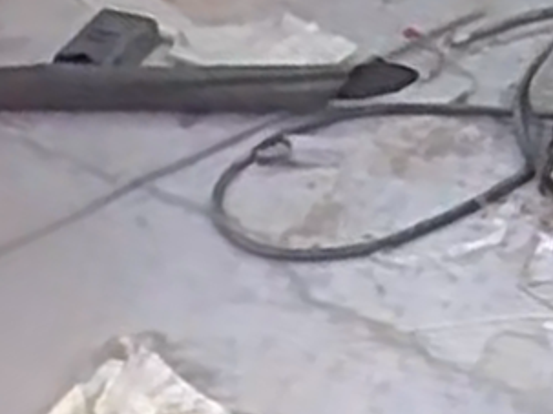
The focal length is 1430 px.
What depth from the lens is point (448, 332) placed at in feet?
2.980

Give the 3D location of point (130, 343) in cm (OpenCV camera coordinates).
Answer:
(-9.3, 8.8, 92.3)

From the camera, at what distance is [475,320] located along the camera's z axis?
36.04 inches

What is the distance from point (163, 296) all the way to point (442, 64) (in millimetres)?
342

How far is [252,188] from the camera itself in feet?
3.473

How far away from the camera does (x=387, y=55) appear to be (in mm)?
1164

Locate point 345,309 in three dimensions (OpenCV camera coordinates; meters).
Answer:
(0.046, 0.067, 0.937)

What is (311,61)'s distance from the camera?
119.1cm

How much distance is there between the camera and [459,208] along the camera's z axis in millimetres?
1003

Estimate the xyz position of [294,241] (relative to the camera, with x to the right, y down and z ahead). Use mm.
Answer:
(13, 24, 993)

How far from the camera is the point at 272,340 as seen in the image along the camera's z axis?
90.5 centimetres

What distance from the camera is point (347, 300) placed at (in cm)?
94.3

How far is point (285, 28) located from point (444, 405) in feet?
1.512

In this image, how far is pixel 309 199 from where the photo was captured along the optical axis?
3.428 feet
